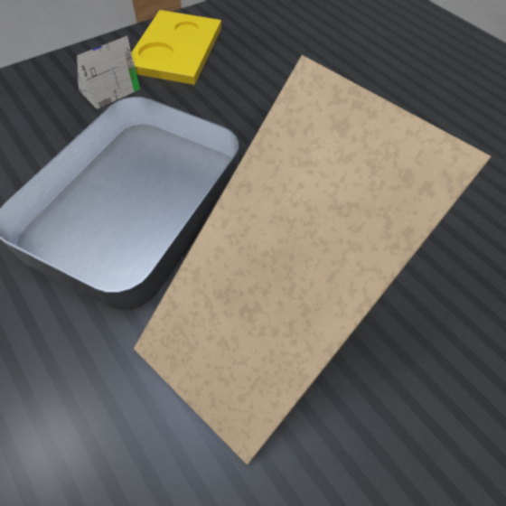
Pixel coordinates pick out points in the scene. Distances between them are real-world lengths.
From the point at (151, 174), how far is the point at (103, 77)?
12.3 cm
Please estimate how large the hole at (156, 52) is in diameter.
4.2 cm
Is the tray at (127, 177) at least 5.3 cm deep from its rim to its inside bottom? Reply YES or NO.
NO
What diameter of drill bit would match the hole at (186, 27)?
3.0 cm
